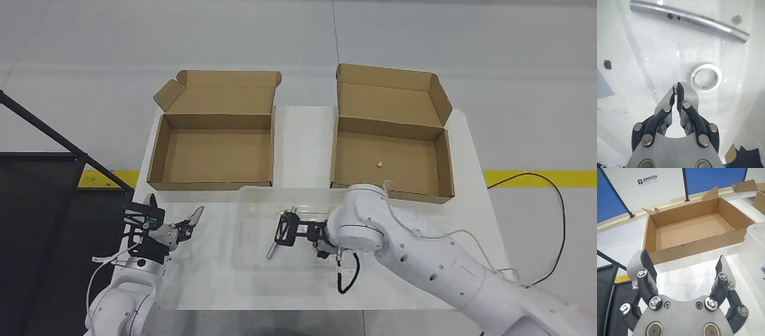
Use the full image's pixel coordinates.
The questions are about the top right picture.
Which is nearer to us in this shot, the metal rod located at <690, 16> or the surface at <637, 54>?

The metal rod located at <690, 16>.

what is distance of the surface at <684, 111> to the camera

About 84 mm.

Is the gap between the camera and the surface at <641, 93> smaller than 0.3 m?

Yep.

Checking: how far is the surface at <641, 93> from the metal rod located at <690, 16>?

About 160 mm.

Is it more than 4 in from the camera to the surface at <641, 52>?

Yep.

